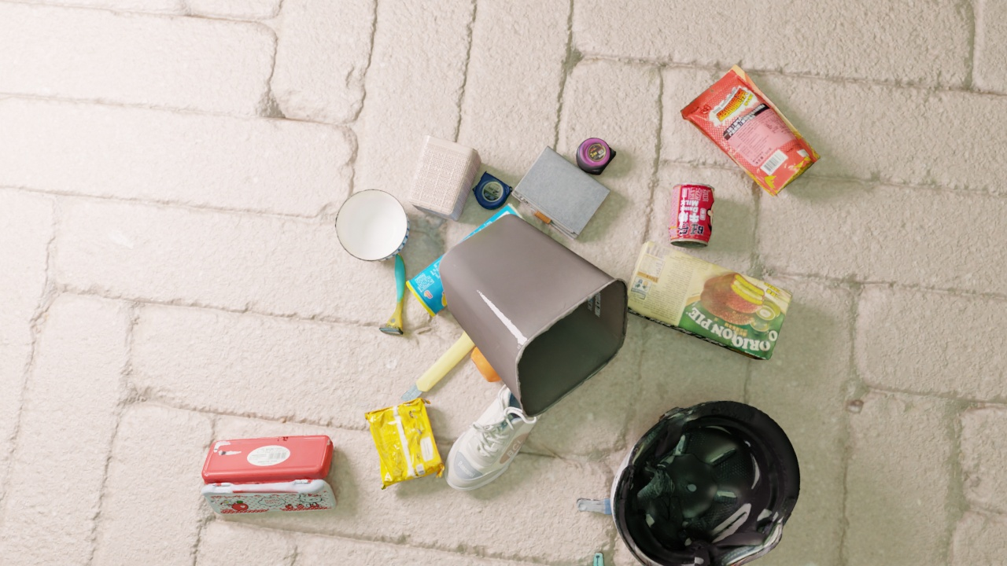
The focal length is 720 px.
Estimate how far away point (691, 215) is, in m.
1.113
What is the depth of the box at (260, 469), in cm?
115.0
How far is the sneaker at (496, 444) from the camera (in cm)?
111.3
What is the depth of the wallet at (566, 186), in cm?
117.6
